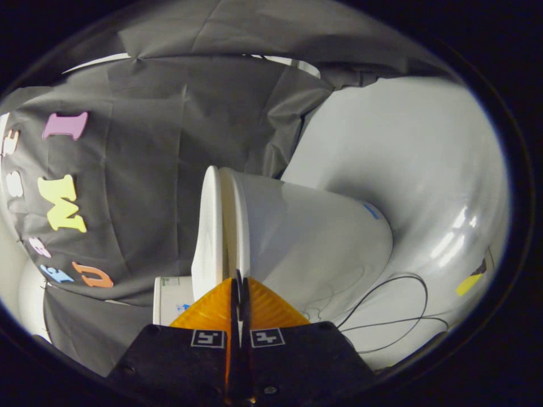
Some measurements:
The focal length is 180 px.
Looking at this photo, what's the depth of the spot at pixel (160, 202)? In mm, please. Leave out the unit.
849
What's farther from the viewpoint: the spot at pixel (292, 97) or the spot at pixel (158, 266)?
spot at pixel (158, 266)
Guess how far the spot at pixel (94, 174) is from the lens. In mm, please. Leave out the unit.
576
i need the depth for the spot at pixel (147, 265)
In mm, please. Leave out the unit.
968
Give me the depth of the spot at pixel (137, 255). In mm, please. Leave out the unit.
900
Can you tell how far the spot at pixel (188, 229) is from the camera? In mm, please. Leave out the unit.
1003
